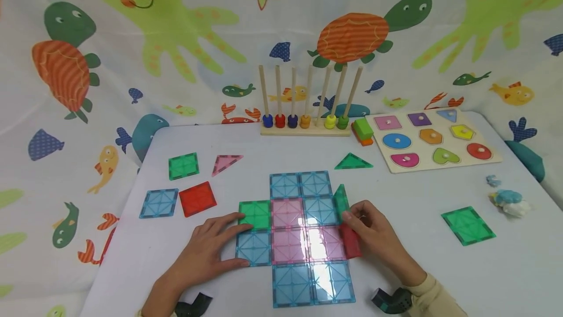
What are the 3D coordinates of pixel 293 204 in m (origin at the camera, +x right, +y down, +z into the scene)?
(0.017, 0.117, 0.485)

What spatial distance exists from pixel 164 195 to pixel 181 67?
336mm

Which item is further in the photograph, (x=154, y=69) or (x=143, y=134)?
(x=143, y=134)

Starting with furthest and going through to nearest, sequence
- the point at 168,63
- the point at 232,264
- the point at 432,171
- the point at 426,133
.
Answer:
the point at 426,133, the point at 432,171, the point at 168,63, the point at 232,264

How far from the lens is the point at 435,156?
1.773 feet

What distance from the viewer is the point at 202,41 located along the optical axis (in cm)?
41.2

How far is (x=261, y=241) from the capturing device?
17.42 inches

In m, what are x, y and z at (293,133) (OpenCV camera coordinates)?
(0.022, -0.084, 0.608)

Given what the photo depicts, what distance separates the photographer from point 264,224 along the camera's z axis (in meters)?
0.460

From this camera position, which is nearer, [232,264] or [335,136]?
[232,264]

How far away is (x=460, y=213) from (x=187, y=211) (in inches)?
24.51

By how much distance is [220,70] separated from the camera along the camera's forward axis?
476 mm

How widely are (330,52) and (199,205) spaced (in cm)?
48.6

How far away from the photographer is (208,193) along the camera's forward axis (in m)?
0.509

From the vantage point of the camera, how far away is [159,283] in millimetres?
348

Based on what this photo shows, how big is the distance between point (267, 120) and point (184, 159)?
10.21 inches

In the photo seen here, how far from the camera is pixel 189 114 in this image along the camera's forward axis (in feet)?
1.972

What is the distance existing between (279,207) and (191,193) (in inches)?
8.82

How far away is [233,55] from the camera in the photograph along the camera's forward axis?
44.2cm

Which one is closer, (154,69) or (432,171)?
(154,69)

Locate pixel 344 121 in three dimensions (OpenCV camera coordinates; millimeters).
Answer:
(165, -117, 580)

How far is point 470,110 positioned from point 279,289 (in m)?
0.761

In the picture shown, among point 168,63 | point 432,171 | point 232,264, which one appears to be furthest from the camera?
point 432,171
